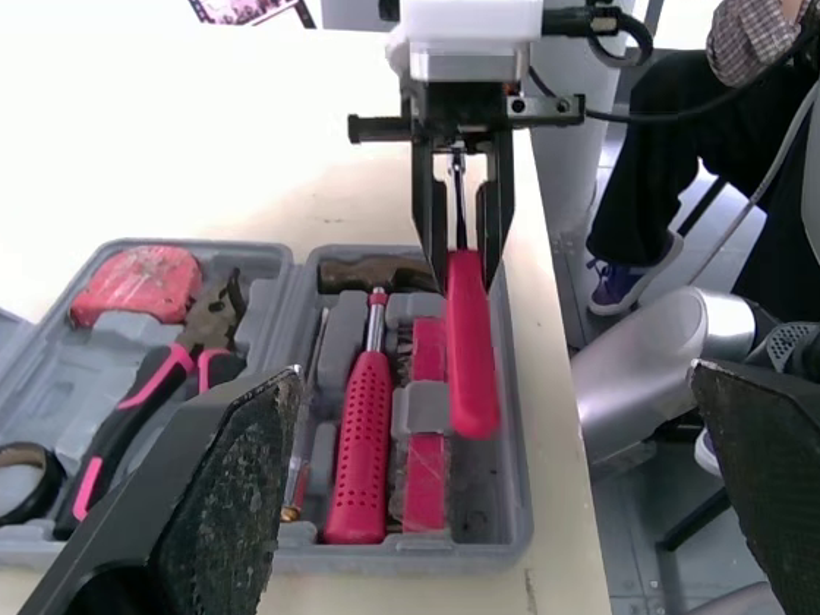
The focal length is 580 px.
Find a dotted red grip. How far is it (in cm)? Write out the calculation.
Position in the image: (358, 513)
Edges: (340, 446), (388, 449)
Size in the image = sqrt((388 - 340)**2 + (449 - 446)**2) = 48 px
Real size ~ 2.0 cm
Distance from the camera = focal length * real size / size in the image = 580 * 2.0 / 48 = 24.2 cm
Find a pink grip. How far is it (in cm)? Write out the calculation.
Position in the image: (470, 360)
Edges: (447, 346), (491, 343)
Size in the image = sqrt((491 - 447)**2 + (346 - 343)**2) = 44 px
Real size ~ 1.8 cm
Distance from the camera = focal length * real size / size in the image = 580 * 1.8 / 44 = 23.7 cm
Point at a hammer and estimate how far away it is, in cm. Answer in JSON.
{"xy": [396, 273], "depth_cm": 33.1}
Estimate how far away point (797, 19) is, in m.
0.829
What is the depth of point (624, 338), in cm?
46.2
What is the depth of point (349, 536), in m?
0.214
